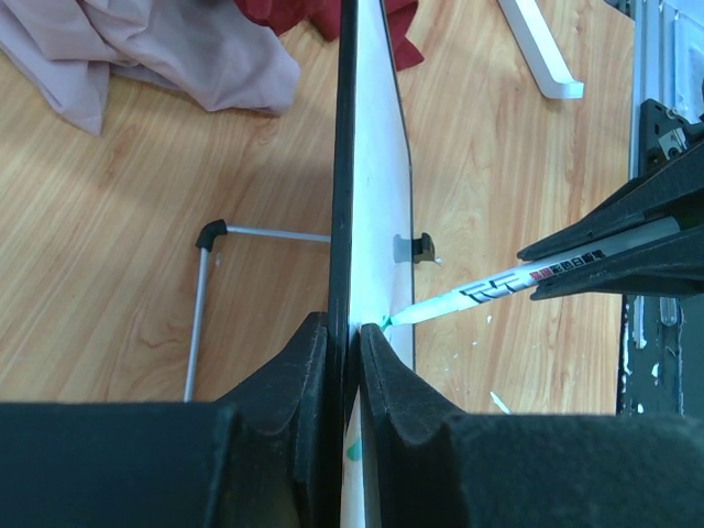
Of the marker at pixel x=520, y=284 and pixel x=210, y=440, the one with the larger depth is the marker at pixel x=520, y=284.
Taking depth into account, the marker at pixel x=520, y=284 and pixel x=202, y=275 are 20.5 cm apart.
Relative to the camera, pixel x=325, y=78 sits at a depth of 40.5 cm.
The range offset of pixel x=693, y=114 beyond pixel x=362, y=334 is 47.3 cm.
